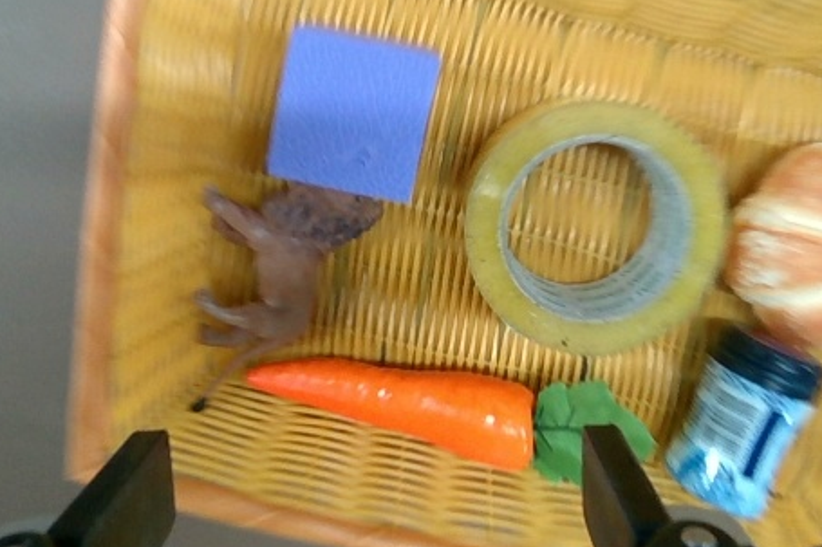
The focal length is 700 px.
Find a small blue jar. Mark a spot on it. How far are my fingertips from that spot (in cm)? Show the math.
Where the fingertips would meet: at (378, 437), depth ≈ 16.4 cm
Small blue jar: at (741, 419), depth ≈ 31.4 cm
Forward = object depth - fingertip depth = 31.4 - 16.4 = 15.0 cm
Right of the fingertips ≈ 15.4 cm
Down from the fingertips ≈ 4.7 cm
Distance = √(forward² + right² + down²) = √(15.0² + 15.4² + 4.7²) = 22.0 cm
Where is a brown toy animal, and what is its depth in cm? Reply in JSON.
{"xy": [277, 262], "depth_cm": 32.3}
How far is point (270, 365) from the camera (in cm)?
34.4
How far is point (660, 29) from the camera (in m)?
0.324
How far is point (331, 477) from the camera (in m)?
0.324
